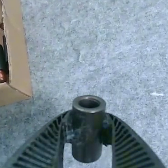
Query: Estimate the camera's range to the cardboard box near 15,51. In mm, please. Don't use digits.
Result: two hundred seven millimetres
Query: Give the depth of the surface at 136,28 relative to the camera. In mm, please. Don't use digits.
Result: two hundred twenty-five millimetres
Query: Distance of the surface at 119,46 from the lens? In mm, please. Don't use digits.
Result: two hundred twenty-four millimetres
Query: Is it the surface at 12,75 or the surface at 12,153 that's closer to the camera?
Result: the surface at 12,75
